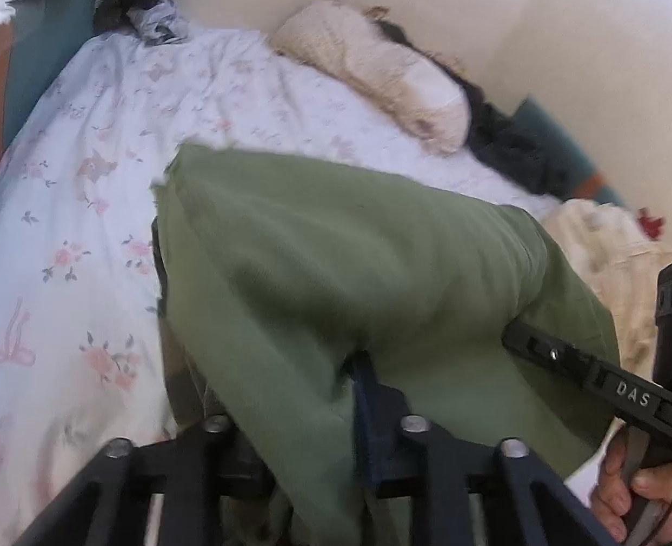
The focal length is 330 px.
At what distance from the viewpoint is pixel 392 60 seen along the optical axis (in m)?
0.75

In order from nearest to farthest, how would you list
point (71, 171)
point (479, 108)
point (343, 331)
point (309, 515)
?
point (309, 515) < point (343, 331) < point (71, 171) < point (479, 108)

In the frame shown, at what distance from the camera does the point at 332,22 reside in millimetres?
767

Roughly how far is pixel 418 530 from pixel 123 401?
244 millimetres

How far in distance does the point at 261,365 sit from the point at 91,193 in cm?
35.1

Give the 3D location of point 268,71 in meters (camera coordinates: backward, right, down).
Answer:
(-0.671, -0.150, -0.478)

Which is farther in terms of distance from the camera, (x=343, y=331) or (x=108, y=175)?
(x=108, y=175)

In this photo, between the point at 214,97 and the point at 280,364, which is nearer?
the point at 280,364

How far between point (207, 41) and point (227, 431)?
929 millimetres

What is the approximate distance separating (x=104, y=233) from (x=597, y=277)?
79.9cm

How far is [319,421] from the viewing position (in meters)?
0.08

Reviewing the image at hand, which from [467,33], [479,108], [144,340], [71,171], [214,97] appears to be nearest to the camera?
[144,340]

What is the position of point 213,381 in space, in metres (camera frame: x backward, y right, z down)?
(-0.080, -0.032, 0.028)

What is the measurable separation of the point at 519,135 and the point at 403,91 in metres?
0.43

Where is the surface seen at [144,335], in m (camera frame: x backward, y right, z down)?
(-0.242, -0.160, 0.052)

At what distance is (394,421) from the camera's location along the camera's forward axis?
81 mm

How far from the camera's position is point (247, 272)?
9.5cm

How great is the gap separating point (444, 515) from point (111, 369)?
26.1 centimetres

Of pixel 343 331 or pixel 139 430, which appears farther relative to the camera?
pixel 139 430

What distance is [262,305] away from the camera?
9.5 cm

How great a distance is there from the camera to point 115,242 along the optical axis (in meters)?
0.28

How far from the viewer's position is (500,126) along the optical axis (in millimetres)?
899

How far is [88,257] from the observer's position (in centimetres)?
25.4
